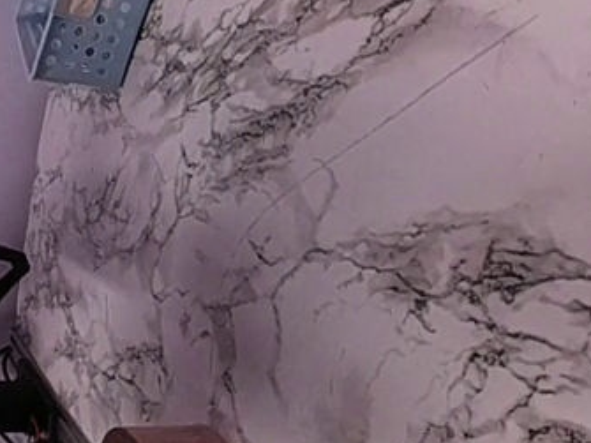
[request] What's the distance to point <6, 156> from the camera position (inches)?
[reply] 32.9 in.
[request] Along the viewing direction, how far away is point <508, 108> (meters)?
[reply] 0.189 m.
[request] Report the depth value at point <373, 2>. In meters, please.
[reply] 0.253 m.
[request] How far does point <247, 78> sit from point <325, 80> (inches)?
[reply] 2.9 in.
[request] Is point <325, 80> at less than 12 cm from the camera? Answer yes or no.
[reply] No.
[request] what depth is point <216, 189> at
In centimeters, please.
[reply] 34.4 cm.
